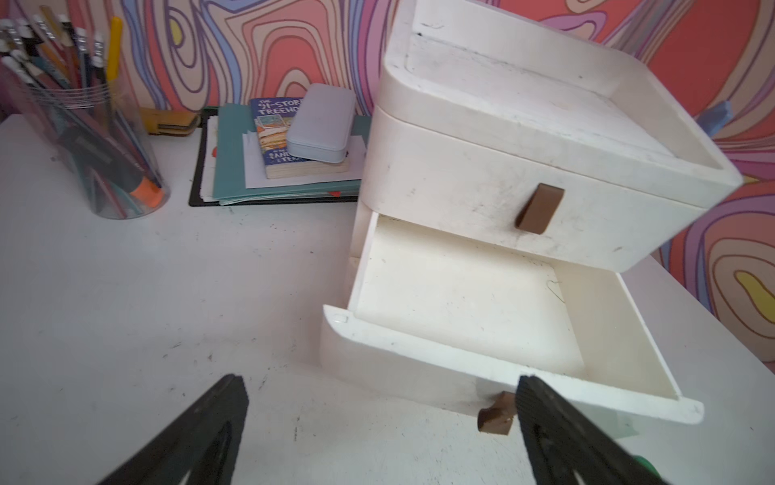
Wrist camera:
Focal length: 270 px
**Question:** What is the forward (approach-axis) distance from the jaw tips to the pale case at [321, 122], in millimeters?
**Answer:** Looks like 405 mm.

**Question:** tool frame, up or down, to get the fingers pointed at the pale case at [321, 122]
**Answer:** Go up.

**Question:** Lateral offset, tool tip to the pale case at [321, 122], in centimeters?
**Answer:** Something like 10.6 cm to the left.

